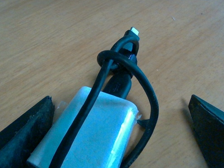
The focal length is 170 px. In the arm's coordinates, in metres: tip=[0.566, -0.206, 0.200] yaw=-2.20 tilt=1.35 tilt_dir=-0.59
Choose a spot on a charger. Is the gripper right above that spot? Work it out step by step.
Charger: pixel (103, 134)
Spot straight below the gripper: (117, 105)
Gap right in the image ≈ -0.008 m
Gap up in the image ≈ -0.023 m
Image right, in the arm's axes = (cos(yaw), sin(yaw)) = (cos(-2.20), sin(-2.20)) = (-0.589, -0.808)
Image up, in the arm's axes = (-sin(yaw), cos(yaw)) = (0.808, -0.589)
Move = gap right · image right + gap up · image up = -0.008 · (-0.589, -0.808) + (-0.023) · (0.808, -0.589) = (-0.014, 0.020) m
Goal = tip + move = (0.566, -0.206) + (-0.014, 0.020) = (0.552, -0.186) m
Distance to move = √((-0.014)² + 0.020²) = 0.024 m
Lined up (within 0.02 m)? 0.024 ≥ 0.02, so no
